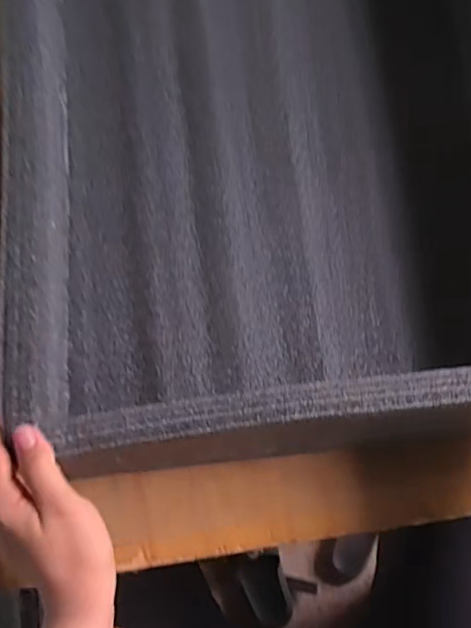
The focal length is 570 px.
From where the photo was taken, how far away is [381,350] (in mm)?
451

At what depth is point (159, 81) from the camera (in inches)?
22.34

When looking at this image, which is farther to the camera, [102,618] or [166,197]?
[166,197]

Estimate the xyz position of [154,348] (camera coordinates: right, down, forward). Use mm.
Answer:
(-63, 31, 467)

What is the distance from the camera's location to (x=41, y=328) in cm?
41.1

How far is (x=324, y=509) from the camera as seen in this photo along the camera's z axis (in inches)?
16.91

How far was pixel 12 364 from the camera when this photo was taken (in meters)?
0.39

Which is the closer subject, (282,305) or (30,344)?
(30,344)

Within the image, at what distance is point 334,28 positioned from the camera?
56.5 cm

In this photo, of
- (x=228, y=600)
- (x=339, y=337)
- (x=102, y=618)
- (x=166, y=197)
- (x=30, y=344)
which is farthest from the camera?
(x=228, y=600)

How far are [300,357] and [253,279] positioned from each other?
0.08m

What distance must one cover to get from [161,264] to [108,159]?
11.1 centimetres

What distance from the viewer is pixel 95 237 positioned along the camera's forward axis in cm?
51.0

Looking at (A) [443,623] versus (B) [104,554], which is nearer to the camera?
(B) [104,554]

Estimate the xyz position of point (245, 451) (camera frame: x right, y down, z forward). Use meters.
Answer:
(0.008, 0.110, 0.441)

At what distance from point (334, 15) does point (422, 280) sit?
0.27m

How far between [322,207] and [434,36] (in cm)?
19.3

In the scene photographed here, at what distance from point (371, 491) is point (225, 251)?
0.23 meters

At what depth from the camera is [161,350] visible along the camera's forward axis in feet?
1.53

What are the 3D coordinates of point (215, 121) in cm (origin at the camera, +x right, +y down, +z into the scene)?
(-1.4, -16.2, 54.5)

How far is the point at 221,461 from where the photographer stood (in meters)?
0.44

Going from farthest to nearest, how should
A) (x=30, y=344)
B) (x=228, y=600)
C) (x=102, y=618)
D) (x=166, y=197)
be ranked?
1. (x=228, y=600)
2. (x=166, y=197)
3. (x=30, y=344)
4. (x=102, y=618)

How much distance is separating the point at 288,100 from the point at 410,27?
0.13 m
